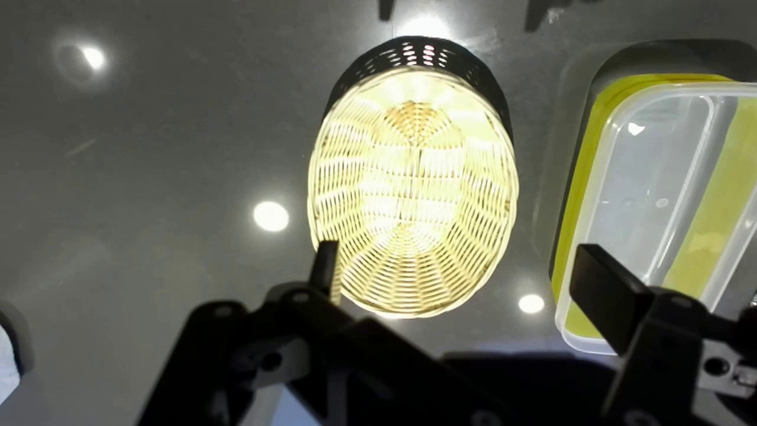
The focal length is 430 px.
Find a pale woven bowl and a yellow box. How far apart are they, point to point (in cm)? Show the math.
Pale woven bowl: pixel (408, 194), depth ~ 39.6 cm
Yellow box: pixel (656, 207), depth ~ 37.2 cm
Offset in the image plane ~ 21.1 cm
Depth offset = 39.6 - 37.2 = 2.4 cm
Distance = sqrt(offset in the image plane**2 + depth offset**2) = sqrt(21.1**2 + 2.4**2) = 21.2 cm
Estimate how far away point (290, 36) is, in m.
0.338
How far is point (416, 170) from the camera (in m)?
0.381
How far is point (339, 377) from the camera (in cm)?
9.3
